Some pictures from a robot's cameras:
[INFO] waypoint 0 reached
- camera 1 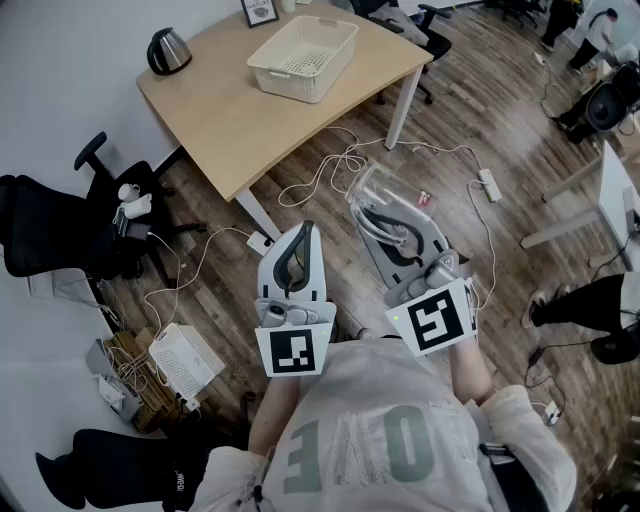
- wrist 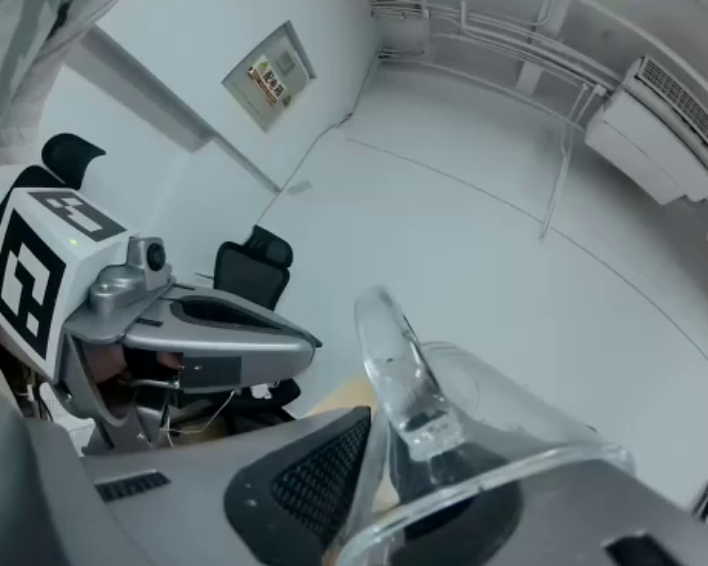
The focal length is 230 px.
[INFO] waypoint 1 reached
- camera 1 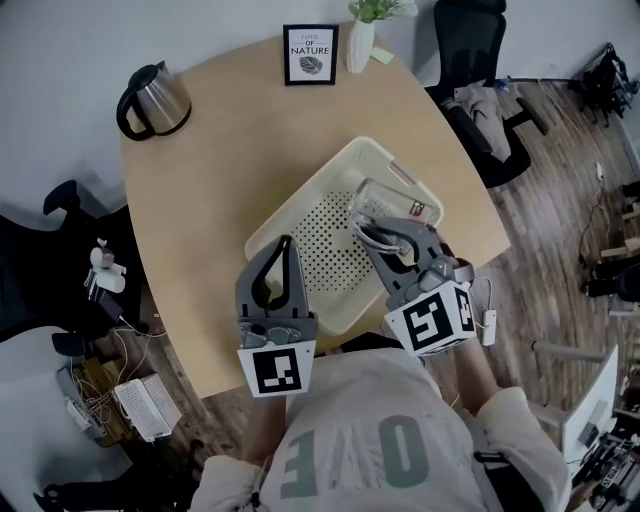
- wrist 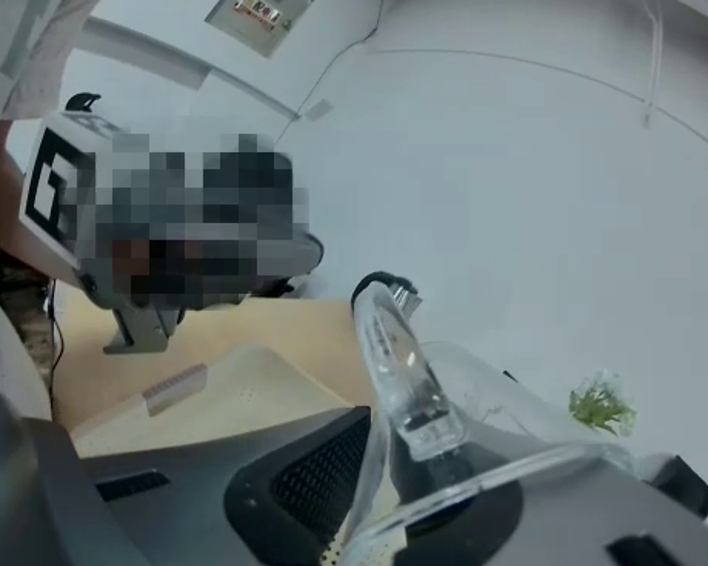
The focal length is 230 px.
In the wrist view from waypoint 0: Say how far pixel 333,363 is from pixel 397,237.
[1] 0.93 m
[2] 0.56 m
1

